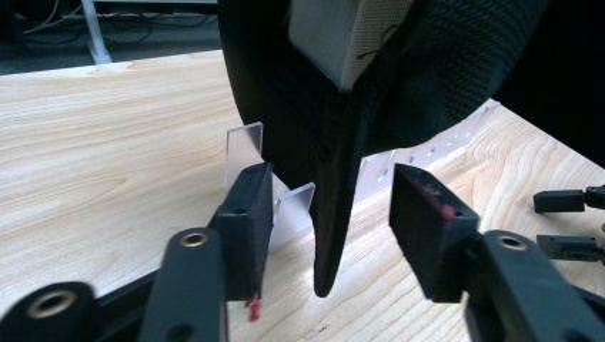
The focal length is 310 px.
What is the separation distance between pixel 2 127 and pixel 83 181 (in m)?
0.094

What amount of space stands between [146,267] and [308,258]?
113 mm

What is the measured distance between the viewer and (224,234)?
75mm

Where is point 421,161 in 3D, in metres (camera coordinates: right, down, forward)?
(0.121, -0.010, 0.315)

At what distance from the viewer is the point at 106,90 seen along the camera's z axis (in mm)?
316

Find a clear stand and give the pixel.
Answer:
[246, 150]

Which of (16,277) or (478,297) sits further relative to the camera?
(16,277)

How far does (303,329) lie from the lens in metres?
0.199

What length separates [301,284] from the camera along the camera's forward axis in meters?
0.220

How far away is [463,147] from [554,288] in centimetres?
36.7

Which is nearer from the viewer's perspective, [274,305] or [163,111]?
[274,305]

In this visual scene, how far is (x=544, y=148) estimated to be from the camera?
0.424 m

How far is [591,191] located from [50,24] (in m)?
2.016

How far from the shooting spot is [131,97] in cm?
31.7

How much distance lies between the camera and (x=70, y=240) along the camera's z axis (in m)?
0.206

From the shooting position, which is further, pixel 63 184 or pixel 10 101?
pixel 10 101

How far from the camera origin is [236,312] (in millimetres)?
197

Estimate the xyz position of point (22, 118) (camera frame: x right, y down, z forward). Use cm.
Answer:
(-24.4, -4.6, 26.7)
